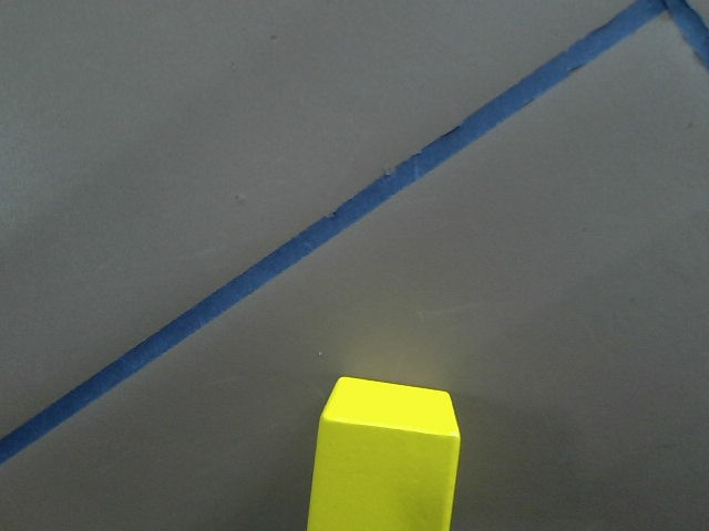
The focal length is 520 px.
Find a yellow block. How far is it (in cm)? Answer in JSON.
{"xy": [388, 450], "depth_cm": 17.8}
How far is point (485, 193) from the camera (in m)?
0.218
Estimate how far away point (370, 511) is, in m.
0.179
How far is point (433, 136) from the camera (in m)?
0.219
